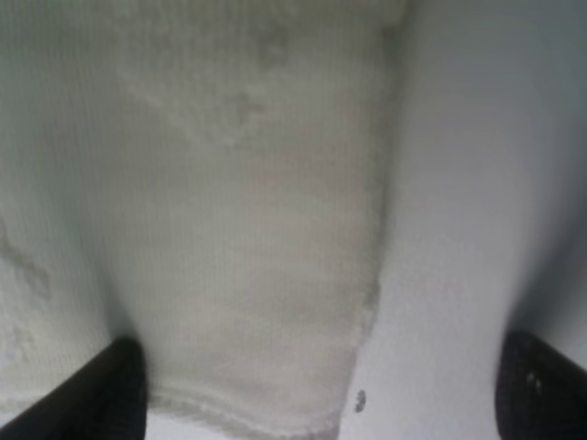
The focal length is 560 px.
In the real scene, the point at <43, 269> and the cloth located at <247, 230> are separated by 4.2 centimetres, point to point.
The Euclidean distance from the point at <59, 360> to the point at <445, 131> measures 9.3 centimetres.
The camera sees the cloth located at <247, 230> at a depth of 10.6 centimetres.
Between the point at <361, 333> and the point at <137, 66>, the one that lies farther from the camera is the point at <361, 333>.
The point at <59, 360> sits 12.2 centimetres from the camera.
The z-distance from the camera to the point at <43, 269> is 11.2 centimetres.
From the viewpoint of this photo, the point at <127, 114> is 9.7 centimetres away.
The point at <445, 131> lies at roughly 9.6 centimetres from the camera.
